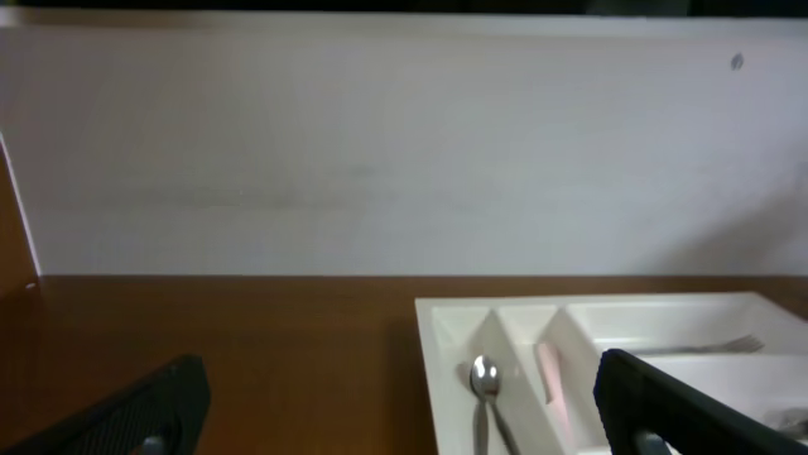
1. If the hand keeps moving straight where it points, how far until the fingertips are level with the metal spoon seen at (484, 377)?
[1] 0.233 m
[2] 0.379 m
[1]
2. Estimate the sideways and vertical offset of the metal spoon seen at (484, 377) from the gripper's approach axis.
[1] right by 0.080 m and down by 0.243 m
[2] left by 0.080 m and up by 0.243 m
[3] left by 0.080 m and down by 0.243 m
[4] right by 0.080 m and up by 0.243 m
[1]
